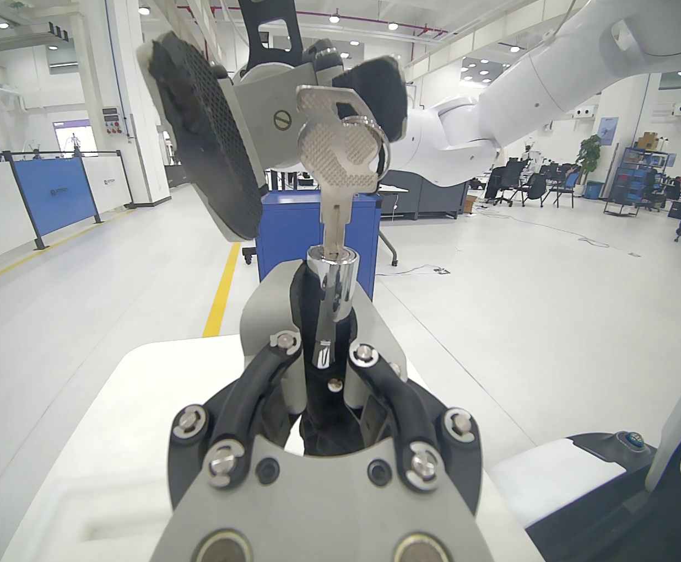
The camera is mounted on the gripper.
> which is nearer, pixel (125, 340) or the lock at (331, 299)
The lock at (331, 299).
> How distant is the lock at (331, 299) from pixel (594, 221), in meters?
Looks like 6.066 meters.
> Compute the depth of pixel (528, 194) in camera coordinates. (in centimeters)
That's 550.6 centimeters.
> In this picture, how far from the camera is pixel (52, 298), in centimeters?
182.7 centimeters or so.
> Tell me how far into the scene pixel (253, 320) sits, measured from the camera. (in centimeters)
Roughly 9.9 centimeters.
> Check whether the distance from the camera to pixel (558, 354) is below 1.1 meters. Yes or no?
No
